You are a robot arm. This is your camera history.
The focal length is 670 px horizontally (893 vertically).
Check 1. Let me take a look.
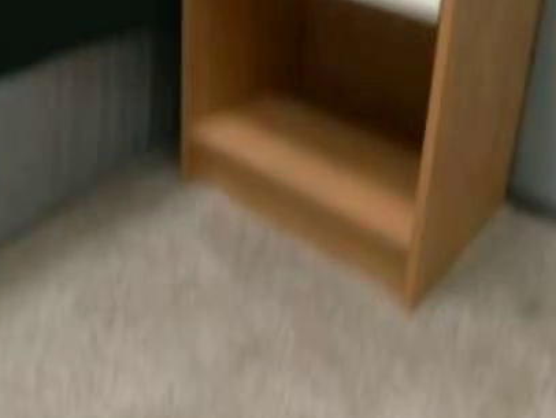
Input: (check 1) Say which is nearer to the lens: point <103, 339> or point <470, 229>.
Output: point <103, 339>
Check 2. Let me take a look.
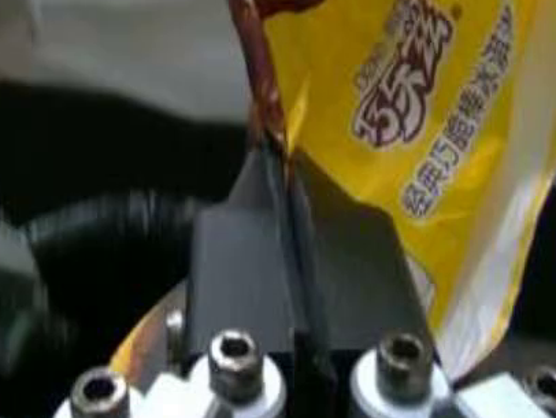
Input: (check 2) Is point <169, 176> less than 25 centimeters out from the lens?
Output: no
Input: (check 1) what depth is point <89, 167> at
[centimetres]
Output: 96
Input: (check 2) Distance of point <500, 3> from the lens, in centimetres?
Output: 13
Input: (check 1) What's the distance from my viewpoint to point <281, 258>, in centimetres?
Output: 87
